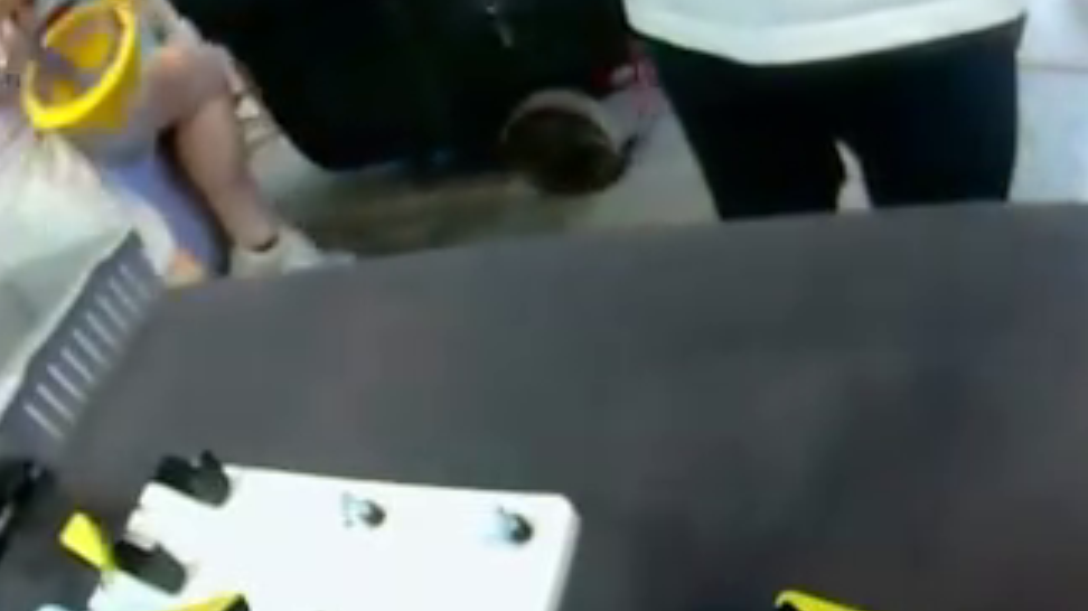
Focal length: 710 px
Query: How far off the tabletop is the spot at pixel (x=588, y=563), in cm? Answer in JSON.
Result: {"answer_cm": 0.0}
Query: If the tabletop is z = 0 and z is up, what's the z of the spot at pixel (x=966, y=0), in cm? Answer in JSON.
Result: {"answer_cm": 2.4}
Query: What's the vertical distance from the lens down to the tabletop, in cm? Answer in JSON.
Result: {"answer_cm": 25.5}
